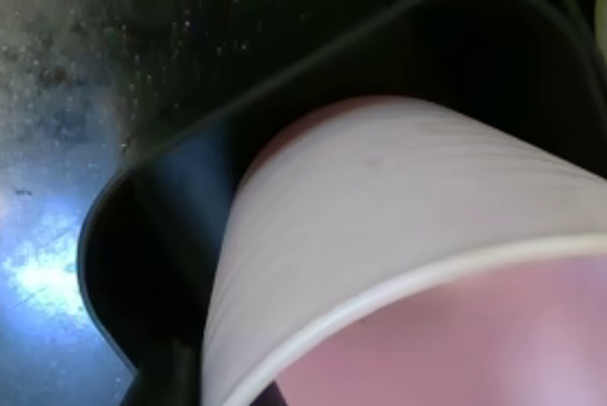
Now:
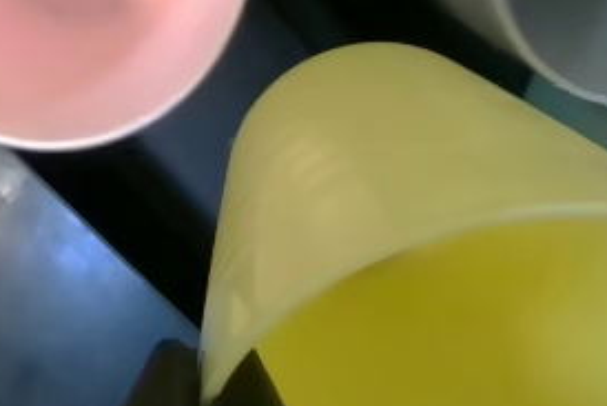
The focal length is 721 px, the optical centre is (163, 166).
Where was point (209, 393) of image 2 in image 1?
on the gripper
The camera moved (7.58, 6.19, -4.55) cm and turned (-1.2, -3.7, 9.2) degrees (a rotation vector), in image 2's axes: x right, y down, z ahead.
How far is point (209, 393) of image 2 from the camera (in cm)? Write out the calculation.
Match in image 1: it moves with the camera, so can't triangulate
Depth: about 7.8 cm
